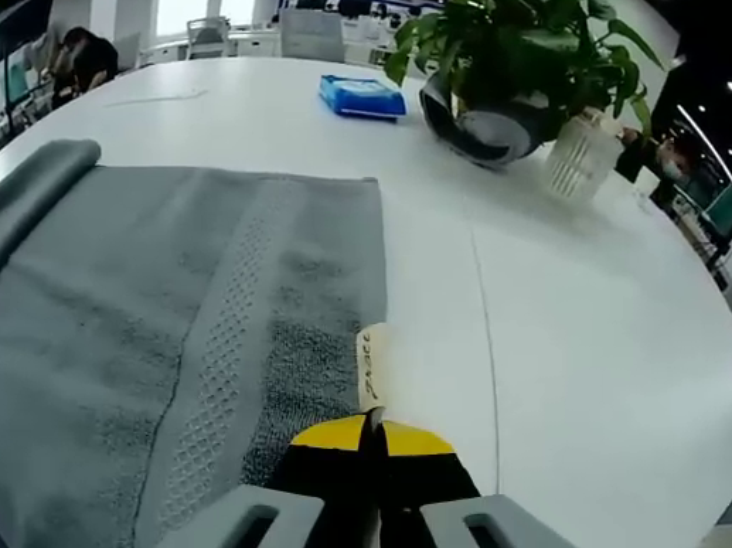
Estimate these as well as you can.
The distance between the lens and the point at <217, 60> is 30.6 inches.
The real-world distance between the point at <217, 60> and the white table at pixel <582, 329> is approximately 48.5 inches.
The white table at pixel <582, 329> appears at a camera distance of 7.2 inches.
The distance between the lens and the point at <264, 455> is 3.7 inches.
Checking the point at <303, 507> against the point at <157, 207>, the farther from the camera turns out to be the point at <157, 207>.
